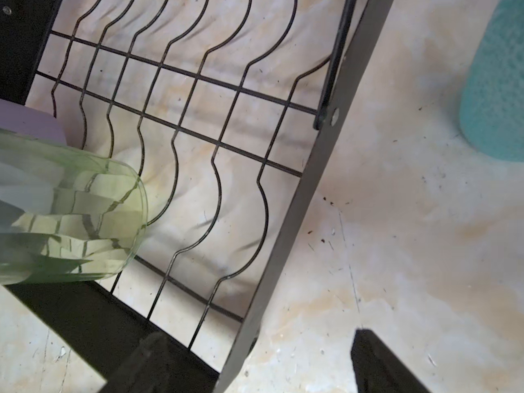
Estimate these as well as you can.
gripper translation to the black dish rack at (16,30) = 20.1 centimeters to the left; 10.1 centimeters up; 20.4 centimeters forward
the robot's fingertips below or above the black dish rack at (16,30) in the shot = below
